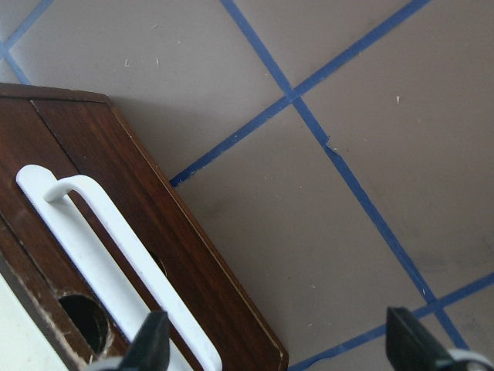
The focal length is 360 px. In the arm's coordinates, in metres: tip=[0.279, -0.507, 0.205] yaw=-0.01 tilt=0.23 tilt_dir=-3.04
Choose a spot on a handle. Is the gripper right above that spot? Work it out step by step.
Handle: at (47, 192)
Spot straight below the gripper: (308, 217)
Gap right in the image: about -0.149 m
Gap up in the image: about 0.049 m
Image right, in the arm's axes = (cos(yaw), sin(yaw)) = (cos(-0.01), sin(-0.01)) = (1.000, -0.010)
Image up, in the arm's axes = (-sin(yaw), cos(yaw)) = (0.010, 1.000)
Move = gap right * image right + gap up * image up = -0.149 * (1.000, -0.010) + 0.049 * (0.010, 1.000) = (-0.149, 0.050) m
Goal = tip + move = (0.279, -0.507) + (-0.149, 0.050) = (0.130, -0.457) m
Length of the move = sqrt((-0.149)^2 + 0.050^2) = 0.157 m
Lined up (within 0.02 m)? 0.157 >= 0.02, so no
